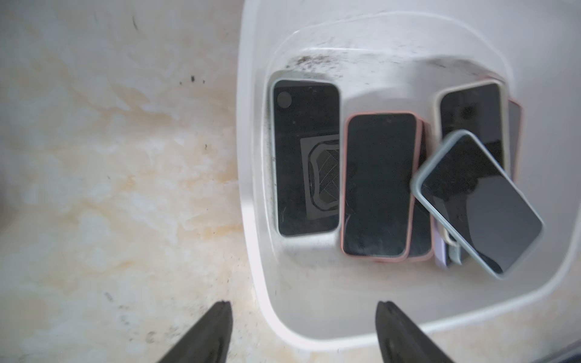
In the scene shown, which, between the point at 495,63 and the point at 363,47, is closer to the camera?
the point at 363,47

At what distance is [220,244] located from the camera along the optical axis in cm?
20.8

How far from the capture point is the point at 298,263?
230mm

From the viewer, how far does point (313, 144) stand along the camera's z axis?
198mm

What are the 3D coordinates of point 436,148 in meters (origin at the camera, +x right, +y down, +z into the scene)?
(0.137, -0.040, 0.200)

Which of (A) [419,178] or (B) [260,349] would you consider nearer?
(A) [419,178]

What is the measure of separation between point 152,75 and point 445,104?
0.267 m

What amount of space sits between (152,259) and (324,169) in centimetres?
18.7

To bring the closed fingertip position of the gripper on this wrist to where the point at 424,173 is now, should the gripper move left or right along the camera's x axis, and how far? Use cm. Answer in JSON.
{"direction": "right", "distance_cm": 12.3}

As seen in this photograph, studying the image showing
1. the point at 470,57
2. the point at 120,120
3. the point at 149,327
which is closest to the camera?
the point at 120,120

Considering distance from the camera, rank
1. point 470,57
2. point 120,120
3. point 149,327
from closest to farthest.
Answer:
point 120,120, point 149,327, point 470,57

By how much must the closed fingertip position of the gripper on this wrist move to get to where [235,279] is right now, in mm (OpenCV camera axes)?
(-65, 37, 121)

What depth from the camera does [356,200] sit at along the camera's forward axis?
218 mm

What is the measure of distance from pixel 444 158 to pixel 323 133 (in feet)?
0.388

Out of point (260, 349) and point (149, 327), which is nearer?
point (149, 327)

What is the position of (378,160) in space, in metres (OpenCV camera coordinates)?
(0.085, -0.031, 0.213)

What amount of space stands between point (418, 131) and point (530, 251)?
0.188m

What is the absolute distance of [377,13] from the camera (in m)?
0.200

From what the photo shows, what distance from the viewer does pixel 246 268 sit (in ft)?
0.715

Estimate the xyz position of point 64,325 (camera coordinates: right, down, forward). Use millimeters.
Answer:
(-213, 114, 185)

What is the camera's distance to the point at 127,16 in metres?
0.166

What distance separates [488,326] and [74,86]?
57.3cm

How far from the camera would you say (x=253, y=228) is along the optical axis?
125mm

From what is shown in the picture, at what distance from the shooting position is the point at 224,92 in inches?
7.46

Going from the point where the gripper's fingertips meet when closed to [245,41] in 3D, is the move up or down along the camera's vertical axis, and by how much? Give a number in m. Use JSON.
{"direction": "up", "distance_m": 0.130}

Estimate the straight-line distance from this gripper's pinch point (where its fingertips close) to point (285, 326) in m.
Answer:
0.068
